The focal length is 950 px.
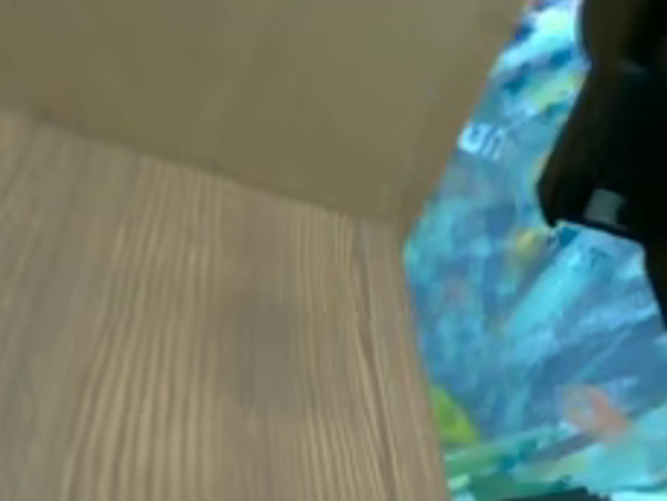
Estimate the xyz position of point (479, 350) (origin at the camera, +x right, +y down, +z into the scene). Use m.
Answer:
(0.166, 0.114, 1.058)

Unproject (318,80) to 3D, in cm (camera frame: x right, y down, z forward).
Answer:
(-1.1, -15.3, 86.6)

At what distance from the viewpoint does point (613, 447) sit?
114.5 centimetres

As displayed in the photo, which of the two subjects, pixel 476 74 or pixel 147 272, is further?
pixel 476 74

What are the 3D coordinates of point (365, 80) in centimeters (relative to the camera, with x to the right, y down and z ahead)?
(3.1, -15.4, 86.7)

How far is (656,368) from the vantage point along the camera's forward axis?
108.7 cm

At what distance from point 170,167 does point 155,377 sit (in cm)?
28.9

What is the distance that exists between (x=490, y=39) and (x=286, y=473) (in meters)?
0.436

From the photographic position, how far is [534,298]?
1027mm

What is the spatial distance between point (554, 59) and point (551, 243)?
20.4cm

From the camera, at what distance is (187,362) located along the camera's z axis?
688 millimetres

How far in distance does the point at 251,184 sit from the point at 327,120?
0.099m

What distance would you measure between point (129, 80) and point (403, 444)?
1.337 ft

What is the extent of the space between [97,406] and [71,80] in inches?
13.91

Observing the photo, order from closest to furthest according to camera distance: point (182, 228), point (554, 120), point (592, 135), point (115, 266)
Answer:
point (592, 135) → point (115, 266) → point (182, 228) → point (554, 120)

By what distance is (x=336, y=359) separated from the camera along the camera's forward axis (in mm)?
753

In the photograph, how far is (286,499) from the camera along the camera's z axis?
2.018ft

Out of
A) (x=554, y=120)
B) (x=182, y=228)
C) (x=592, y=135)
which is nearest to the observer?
(x=592, y=135)

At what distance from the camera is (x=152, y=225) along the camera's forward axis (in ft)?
2.676

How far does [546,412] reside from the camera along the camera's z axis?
110.9 cm

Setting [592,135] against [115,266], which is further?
[115,266]

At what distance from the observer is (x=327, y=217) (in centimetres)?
93.3
